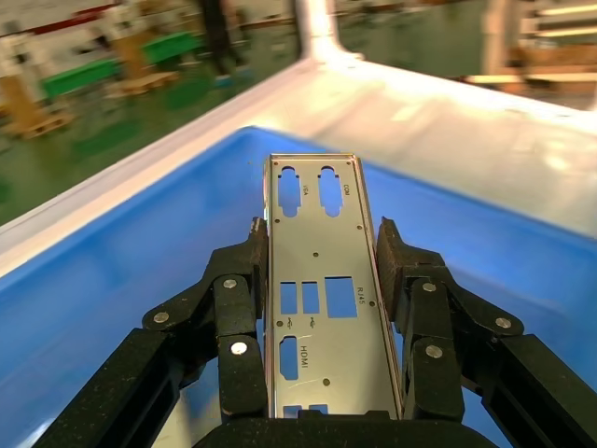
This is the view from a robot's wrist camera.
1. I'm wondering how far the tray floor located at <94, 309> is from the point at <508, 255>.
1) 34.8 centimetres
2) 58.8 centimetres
1
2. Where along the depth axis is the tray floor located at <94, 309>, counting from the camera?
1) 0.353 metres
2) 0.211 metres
1
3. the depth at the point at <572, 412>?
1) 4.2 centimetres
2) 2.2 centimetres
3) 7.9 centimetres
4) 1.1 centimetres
3
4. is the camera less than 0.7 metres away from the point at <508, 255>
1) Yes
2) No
1
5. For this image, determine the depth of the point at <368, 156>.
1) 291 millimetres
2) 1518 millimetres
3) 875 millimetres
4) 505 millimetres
4
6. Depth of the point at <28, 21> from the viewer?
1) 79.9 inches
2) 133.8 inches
2
